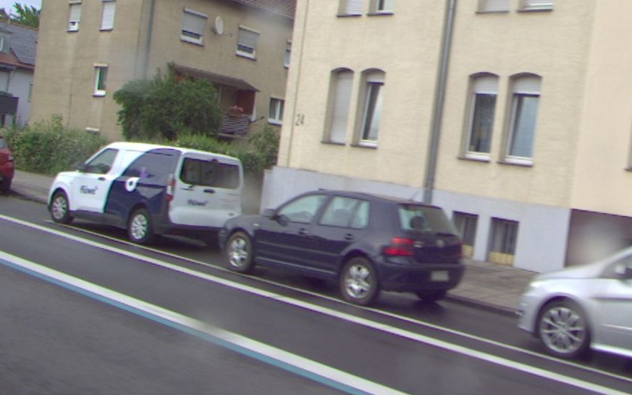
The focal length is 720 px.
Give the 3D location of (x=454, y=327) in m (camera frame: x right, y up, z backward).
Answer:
(1.70, -1.55, -8.76)

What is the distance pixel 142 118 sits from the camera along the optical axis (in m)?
28.1

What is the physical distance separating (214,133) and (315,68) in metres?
10.0

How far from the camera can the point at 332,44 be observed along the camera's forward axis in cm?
1904

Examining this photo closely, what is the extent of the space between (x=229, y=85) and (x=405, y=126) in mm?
16997

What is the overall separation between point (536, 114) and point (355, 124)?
191 inches

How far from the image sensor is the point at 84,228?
15.5 m

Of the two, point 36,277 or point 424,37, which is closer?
point 36,277

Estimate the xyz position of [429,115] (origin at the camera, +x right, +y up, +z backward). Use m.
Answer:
(2.60, 1.82, -16.42)

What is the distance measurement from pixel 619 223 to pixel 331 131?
8482 mm

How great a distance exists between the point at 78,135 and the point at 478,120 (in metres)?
17.4

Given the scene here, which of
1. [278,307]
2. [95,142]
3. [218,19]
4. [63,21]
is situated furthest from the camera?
[63,21]

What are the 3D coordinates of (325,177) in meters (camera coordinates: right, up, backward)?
(0.29, 0.49, -18.81)

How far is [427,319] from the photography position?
9.00 meters

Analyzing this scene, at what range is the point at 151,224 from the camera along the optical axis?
13475 mm

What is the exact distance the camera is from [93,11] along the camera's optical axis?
34078mm

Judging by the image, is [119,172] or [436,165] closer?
[119,172]

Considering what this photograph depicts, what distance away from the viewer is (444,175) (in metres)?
16.3

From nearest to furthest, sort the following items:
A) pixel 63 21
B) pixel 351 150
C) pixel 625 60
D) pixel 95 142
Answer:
pixel 625 60
pixel 351 150
pixel 95 142
pixel 63 21

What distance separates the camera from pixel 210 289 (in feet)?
32.0

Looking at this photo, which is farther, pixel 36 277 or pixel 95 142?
pixel 95 142

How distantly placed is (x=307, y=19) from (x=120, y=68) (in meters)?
14.4

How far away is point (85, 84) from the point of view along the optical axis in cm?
3423
